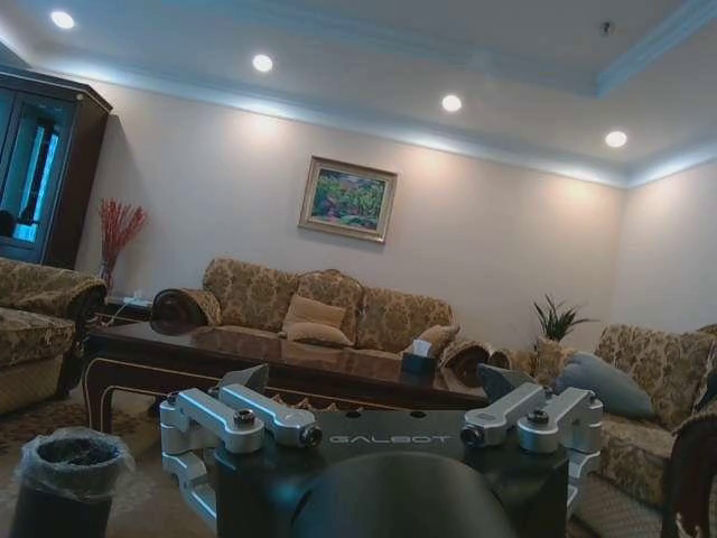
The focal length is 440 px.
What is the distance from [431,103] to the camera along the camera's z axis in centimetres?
373.2

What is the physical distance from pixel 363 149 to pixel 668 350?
281.2 centimetres

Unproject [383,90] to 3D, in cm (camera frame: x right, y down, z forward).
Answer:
(25.8, -151.2, 365.7)

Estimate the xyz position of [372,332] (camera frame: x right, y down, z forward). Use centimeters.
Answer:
(16.0, 49.4, 357.6)

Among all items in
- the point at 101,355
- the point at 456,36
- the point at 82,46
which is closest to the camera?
the point at 101,355

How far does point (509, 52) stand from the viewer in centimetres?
302.4

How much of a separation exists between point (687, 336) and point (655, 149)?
228.6cm

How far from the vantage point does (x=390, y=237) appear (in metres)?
4.017

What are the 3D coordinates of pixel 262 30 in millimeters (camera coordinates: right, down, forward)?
(-643, -1720, 3120)

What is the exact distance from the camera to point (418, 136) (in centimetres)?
410.3

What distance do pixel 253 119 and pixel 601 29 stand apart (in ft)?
9.065

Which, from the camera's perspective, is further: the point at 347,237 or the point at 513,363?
the point at 347,237

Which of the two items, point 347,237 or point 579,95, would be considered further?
point 347,237

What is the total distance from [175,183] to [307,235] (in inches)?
49.50

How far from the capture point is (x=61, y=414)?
2129 mm

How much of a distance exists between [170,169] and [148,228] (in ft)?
1.818

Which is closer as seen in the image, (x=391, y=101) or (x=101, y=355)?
(x=101, y=355)

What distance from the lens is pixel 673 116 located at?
128.23 inches

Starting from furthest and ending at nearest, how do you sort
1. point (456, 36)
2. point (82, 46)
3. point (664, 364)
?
point (82, 46) > point (456, 36) > point (664, 364)

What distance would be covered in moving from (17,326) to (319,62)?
270.9 centimetres

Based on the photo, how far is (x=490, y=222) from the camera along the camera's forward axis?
161.47 inches

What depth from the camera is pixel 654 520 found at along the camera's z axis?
4.936ft

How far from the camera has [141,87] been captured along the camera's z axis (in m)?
3.919
